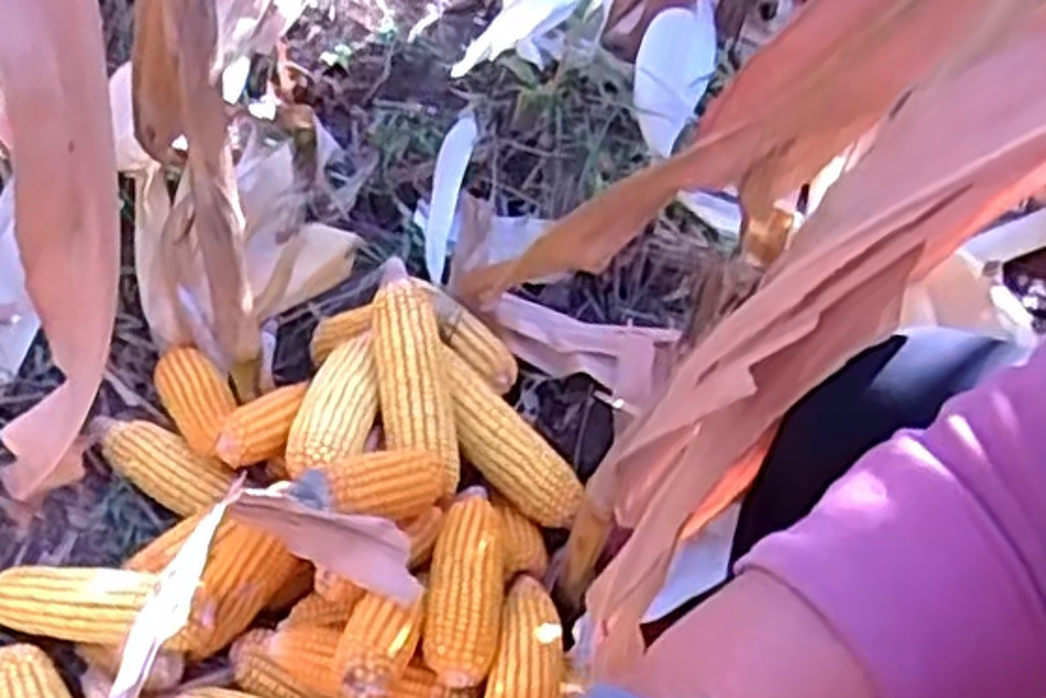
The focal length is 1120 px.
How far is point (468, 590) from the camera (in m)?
0.745
